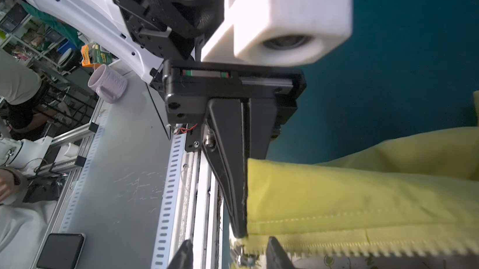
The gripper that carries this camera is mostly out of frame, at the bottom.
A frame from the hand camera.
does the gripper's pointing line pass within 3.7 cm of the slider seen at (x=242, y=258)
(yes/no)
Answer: Yes
